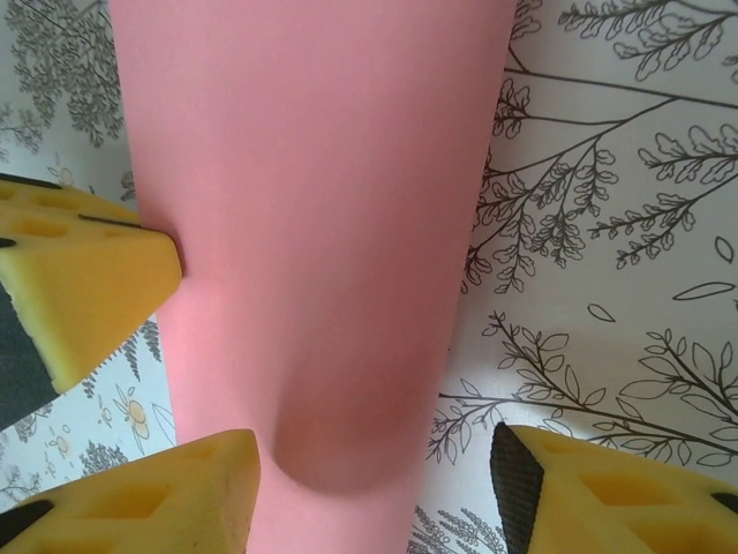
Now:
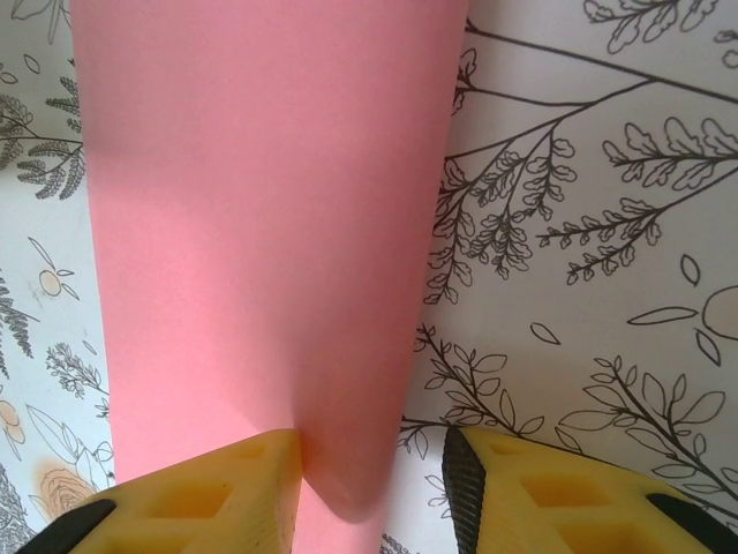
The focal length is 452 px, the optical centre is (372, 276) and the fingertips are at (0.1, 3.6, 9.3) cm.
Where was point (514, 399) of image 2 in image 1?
[578, 374]
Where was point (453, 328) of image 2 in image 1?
[521, 313]
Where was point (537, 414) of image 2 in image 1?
[599, 387]
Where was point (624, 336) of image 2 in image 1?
[671, 311]
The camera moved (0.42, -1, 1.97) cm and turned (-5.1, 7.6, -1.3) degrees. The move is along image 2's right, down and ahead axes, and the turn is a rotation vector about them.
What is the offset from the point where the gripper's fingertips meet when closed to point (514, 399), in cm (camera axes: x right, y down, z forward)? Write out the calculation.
In image 1: (578, 374)
Lens distortion: small
With the camera's turn undone = (578, 374) rotated by (5.1, -7.6, 1.3) degrees = (505, 333)
Disparity in y = 333 - 399 = -66 px
Pixels from centre = 333 - 276 = 57 px
Depth = (focal length × move down - pixels from centre × move ahead) / disparity = (452 × (-1) - 57 × 1.97) / (-66) = (-452 - 112.29) / (-66) = -564.29 / (-66) = 8.5 cm
Right of the camera = (x - centre x) × depth / focal length = (514 - 372) × 8.5 / 452 = 2.7 cm
Down from the camera = (y - centre y) × depth / focal length = (399 - 276) × 8.5 / 452 = 2.3 cm
Offset = (right, down, depth) - fingertips = (2.7, 2.3, 8.5) - (0.1, 3.6, 9.3) = (2.6, -1.3, -0.8) cm
Is that point where the fingertips would close? maybe
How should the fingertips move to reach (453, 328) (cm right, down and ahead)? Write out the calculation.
In image 1: (521, 313)
Lens distortion: small
With the camera's turn undone = (521, 313) rotated by (5.1, -7.6, 1.3) degrees = (456, 275)
Disparity in y = 275 - 328 = -53 px
Pixels from centre = 275 - 276 = -1 px
Depth = (focal length × move down - pixels from centre × move ahead) / disparity = (452 × (-1) - (-1) × 1.97) / (-53) = (-452 - (-1.97)) / (-53) = -450.03 / (-53) = 8.5 cm
Right of the camera = (x - centre x) × depth / focal length = (453 - 372) × 8.5 / 452 = 1.5 cm
Down from the camera = (y - centre y) × depth / focal length = (328 - 276) × 8.5 / 452 = 1.0 cm
Offset = (right, down, depth) - fingertips = (1.5, 1.0, 8.5) - (0.1, 3.6, 9.3) = (1.4, -2.6, -0.8) cm
Is that point where the fingertips would close? no
